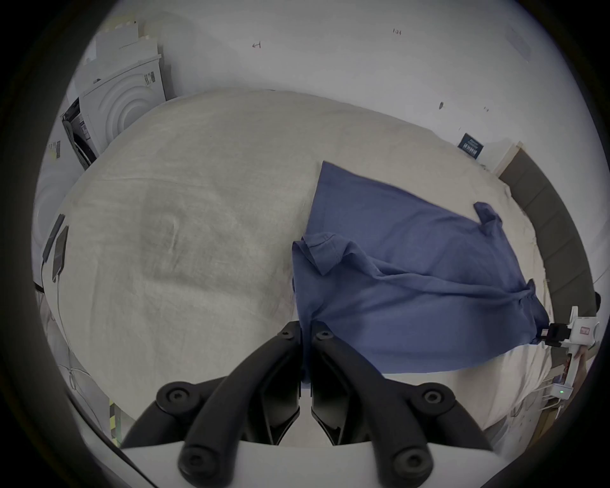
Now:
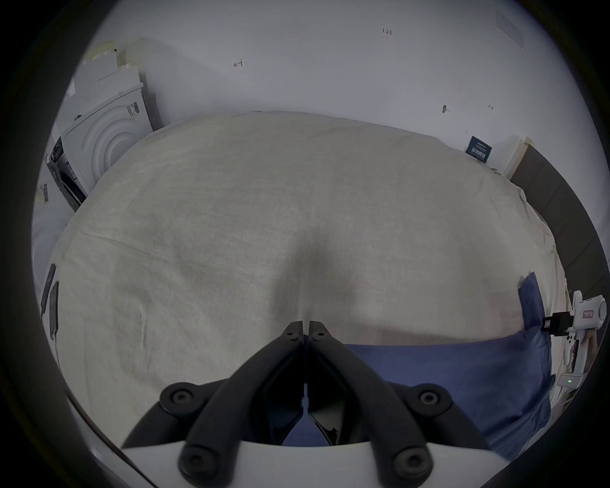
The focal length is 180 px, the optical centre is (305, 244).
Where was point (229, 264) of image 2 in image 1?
[258, 188]
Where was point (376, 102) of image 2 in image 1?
[379, 93]
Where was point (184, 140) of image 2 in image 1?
[204, 108]
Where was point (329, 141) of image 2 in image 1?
[335, 119]
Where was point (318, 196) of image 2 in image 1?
[324, 154]
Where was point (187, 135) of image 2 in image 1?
[206, 103]
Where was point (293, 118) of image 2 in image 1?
[304, 99]
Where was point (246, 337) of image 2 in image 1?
[270, 234]
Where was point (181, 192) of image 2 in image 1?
[211, 143]
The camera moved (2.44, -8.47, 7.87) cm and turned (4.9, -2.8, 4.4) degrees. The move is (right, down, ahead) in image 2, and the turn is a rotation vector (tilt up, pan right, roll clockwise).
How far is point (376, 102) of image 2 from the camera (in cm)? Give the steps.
In image 1: (379, 93)
Lens distortion: too large to triangulate
Estimated depth ≈ 60.4 cm
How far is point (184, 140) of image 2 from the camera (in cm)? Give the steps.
In image 1: (204, 108)
Lens distortion: too large to triangulate
Estimated depth ≈ 45.0 cm
